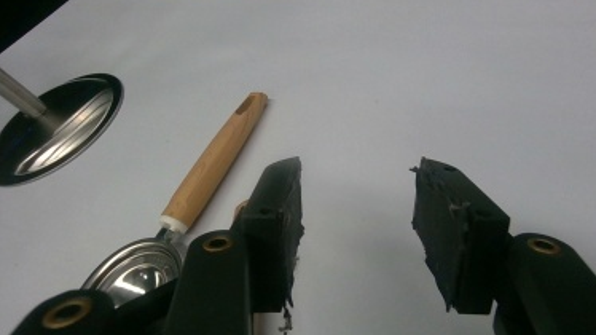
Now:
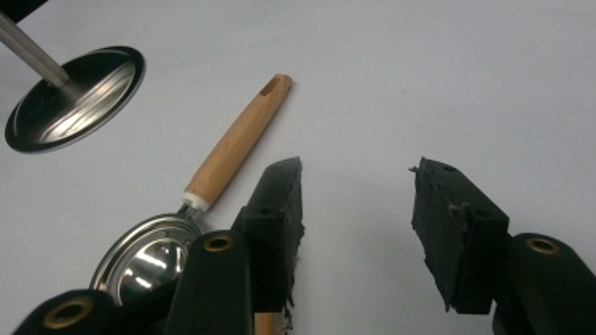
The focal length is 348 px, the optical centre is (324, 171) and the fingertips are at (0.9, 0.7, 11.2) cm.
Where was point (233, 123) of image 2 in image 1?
[209, 144]
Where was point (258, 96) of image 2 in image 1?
[234, 115]
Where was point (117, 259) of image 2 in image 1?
[96, 286]
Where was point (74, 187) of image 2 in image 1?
[52, 217]
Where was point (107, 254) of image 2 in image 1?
[87, 281]
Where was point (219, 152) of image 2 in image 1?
[195, 173]
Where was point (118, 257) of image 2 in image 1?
[98, 284]
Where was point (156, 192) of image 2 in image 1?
[134, 217]
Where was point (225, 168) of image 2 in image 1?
[202, 189]
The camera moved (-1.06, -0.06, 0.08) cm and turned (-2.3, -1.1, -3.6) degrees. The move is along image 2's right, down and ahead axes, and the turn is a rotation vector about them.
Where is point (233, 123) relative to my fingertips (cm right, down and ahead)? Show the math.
Same point in image 1: (209, 144)
Lens distortion: small
Corrected for the turn = (209, 144) rotated by (2.3, 1.1, 3.6) degrees = (218, 123)
Parallax in x = 218 − 233 = -15 px
Pixels from centre = 218 − 324 = -106 px
Depth = (focal length × move right − pixels from centre × move ahead) ÷ parallax = (348 × (-1.06) − (-106) × 0.08) ÷ (-15) = (-368.88 − (-8.48)) ÷ (-15) = -360.4 ÷ (-15) = 24.0 cm
Right of the camera = (x − centre x) × depth ÷ focal length = (233 − 324) × 24.0 ÷ 348 = -6.3 cm
Down from the camera = (y − centre y) × depth ÷ focal length = (123 − 171) × 24.0 ÷ 348 = -3.3 cm
Offset = (right, down, depth) − fingertips = (-6.3, -3.3, 24.0) − (0.9, 0.7, 11.2) = (-7.2, -4.0, 12.8) cm
If I closed now, would that point be between the fingertips? no
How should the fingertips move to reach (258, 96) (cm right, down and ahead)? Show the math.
Same point in image 1: (234, 115)
Lens distortion: small, but the shift is too small to rely on once the turn is undone
Estimated depth ≈ 25.7 cm
Right of the camera = (x − centre x) × depth ÷ focal length = (258 − 324) × 25.7 ÷ 348 = -4.9 cm
Down from the camera = (y − centre y) × depth ÷ focal length = (96 − 171) × 25.7 ÷ 348 = -5.5 cm
Offset = (right, down, depth) − fingertips = (-4.9, -5.5, 25.7) − (0.9, 0.7, 11.2) = (-5.8, -6.2, 14.5) cm
If I closed now, would that point be between the fingertips? no
